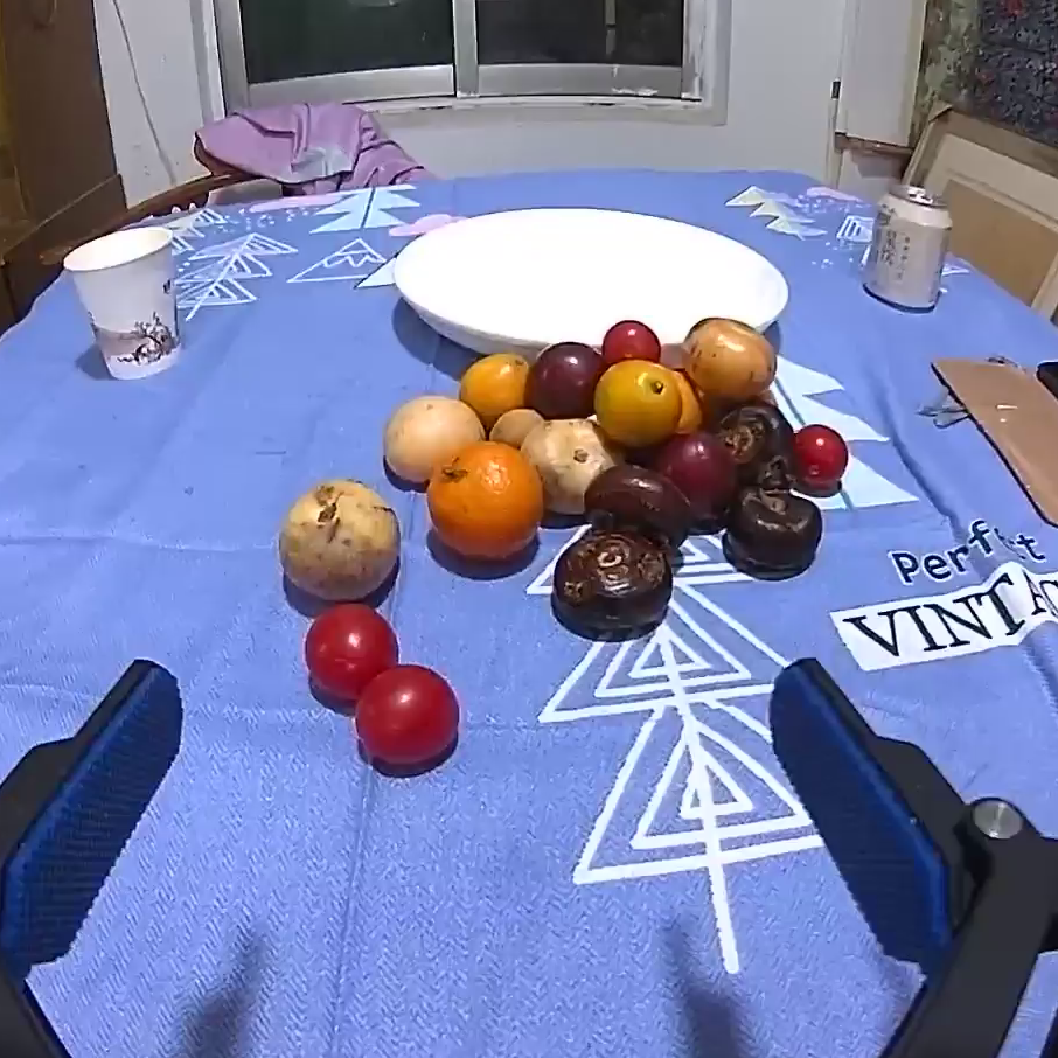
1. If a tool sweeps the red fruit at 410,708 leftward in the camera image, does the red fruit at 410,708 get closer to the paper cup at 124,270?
yes
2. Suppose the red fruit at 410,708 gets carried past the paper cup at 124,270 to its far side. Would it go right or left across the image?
left
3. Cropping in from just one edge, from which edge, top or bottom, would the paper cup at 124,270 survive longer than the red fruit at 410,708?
bottom
